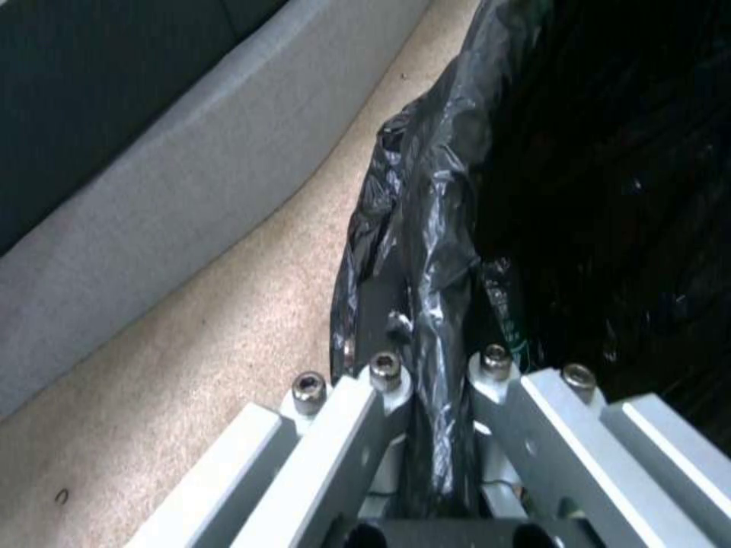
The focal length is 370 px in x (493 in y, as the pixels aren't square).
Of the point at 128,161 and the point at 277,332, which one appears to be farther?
the point at 277,332

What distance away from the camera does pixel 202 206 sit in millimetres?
506

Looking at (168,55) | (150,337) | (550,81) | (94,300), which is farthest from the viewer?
(150,337)

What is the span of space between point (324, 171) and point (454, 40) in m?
0.334

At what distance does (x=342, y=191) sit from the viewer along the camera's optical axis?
0.591 m

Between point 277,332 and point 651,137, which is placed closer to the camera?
point 651,137

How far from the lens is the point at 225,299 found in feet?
1.768

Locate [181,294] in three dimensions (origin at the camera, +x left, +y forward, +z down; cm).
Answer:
(28.0, 55.9, 1.4)

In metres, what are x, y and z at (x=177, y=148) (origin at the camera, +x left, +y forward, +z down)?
(0.226, 0.441, -0.120)

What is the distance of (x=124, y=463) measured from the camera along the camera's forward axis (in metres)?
0.453

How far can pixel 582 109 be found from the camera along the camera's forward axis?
158mm

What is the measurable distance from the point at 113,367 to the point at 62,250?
0.524ft

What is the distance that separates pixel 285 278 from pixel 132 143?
0.734 ft

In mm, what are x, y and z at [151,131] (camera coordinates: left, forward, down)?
(247, 420, -130)

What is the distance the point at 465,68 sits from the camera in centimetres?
11.3

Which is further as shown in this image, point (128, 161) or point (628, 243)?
point (128, 161)

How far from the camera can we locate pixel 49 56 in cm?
32.8

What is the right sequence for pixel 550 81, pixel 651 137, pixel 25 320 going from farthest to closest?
1. pixel 25 320
2. pixel 651 137
3. pixel 550 81

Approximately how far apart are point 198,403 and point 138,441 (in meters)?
0.081

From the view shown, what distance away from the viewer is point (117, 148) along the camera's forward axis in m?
0.401

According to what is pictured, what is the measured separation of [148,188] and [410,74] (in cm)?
47.1

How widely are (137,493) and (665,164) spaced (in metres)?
0.537

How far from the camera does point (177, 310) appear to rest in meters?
0.547
